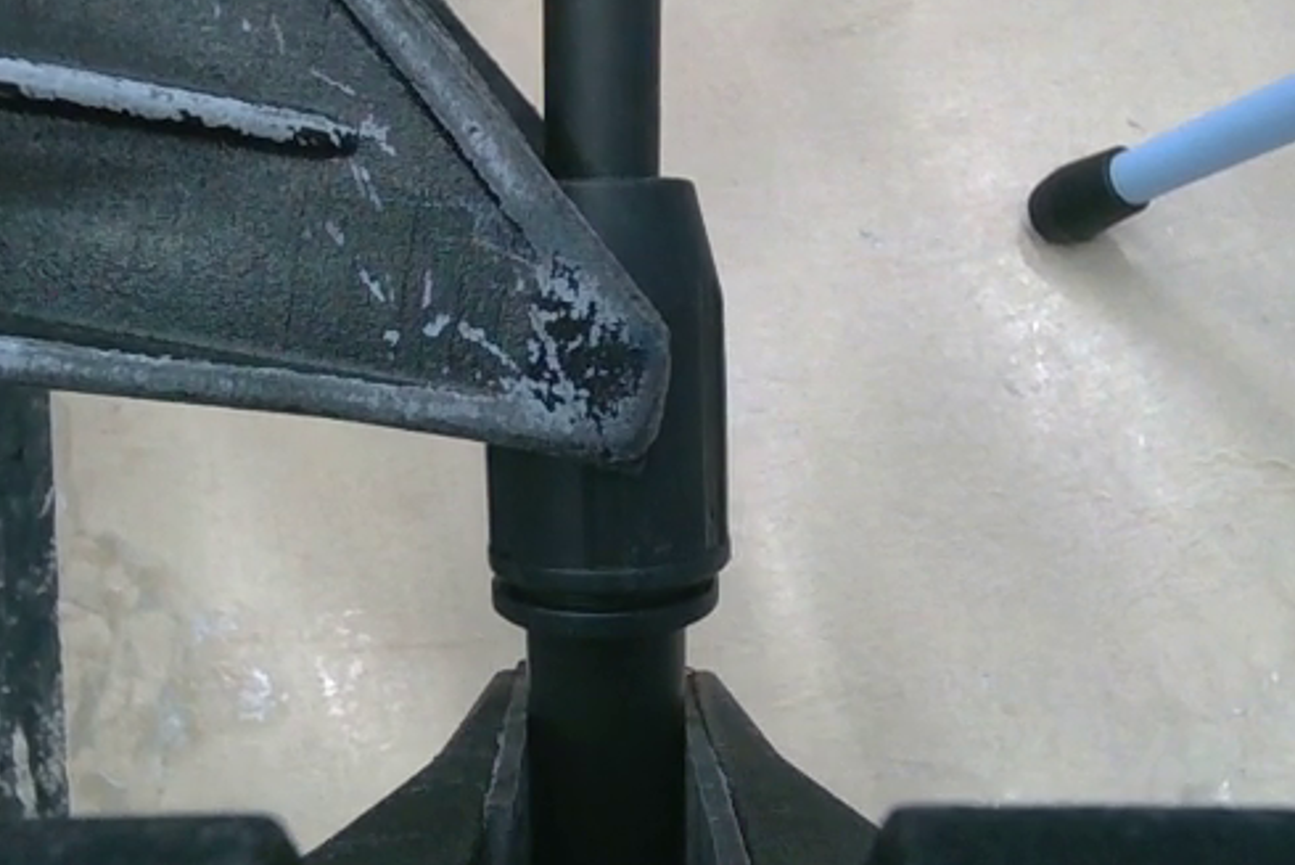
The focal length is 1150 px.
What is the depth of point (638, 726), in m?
0.112
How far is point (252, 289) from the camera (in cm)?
9.6
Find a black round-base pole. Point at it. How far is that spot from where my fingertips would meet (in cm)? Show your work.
Where the fingertips would meet: pixel (610, 699), depth ≈ 14.6 cm
Black round-base pole: pixel (1079, 205), depth ≈ 28.0 cm
Forward = object depth − fingertip depth = 28.0 − 14.6 = 13.4 cm
Right of the fingertips ≈ 11.3 cm
Down from the fingertips ≈ -8.7 cm
Straight-line distance = √(forward² + right² + down²) = √(13.4² + 11.3² + (-8.7)²) = 19.6 cm
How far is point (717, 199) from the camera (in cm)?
32.1
